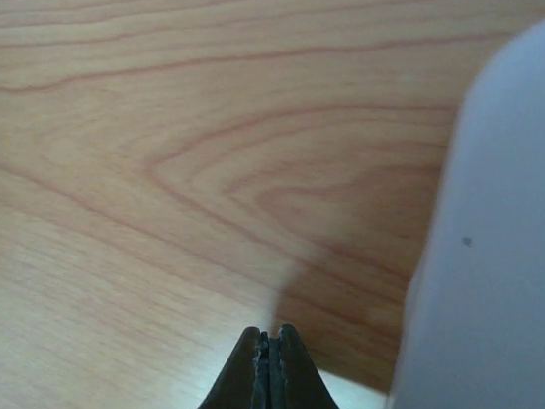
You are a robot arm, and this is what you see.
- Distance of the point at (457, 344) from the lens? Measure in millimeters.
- 78 mm, roughly.
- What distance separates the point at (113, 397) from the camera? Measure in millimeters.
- Estimated at 125 mm.
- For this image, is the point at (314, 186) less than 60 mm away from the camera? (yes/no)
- no
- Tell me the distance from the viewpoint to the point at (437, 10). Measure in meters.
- Close to 0.077 m.
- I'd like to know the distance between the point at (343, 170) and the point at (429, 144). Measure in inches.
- I'd say 0.7 in.
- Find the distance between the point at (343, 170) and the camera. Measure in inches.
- Its depth is about 3.5 in.
